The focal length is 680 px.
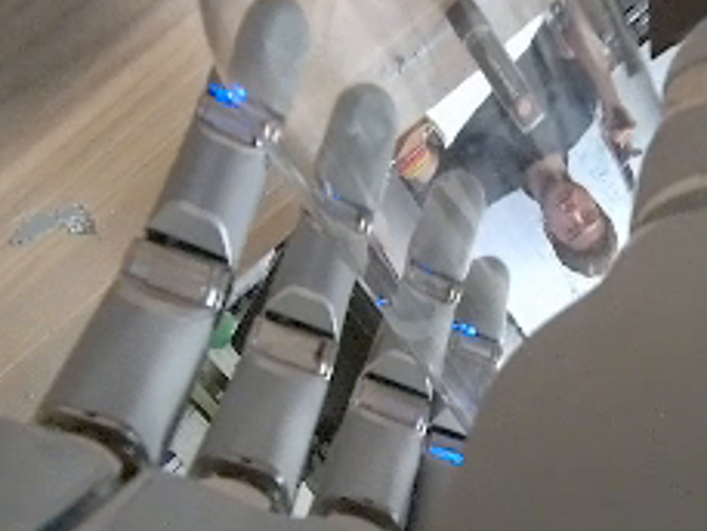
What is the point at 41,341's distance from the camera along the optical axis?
1.285 feet

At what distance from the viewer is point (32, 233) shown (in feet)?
0.846

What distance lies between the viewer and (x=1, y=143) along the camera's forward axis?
0.195 m

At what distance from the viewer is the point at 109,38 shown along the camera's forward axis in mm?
189

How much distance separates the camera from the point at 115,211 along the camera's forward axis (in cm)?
29.8

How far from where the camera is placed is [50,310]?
353 mm

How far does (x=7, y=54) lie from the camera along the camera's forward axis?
16.7 cm

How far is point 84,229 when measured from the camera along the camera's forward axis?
0.293m

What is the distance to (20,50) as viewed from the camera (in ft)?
0.558

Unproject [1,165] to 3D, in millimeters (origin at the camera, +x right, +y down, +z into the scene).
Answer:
(-89, -22, 205)
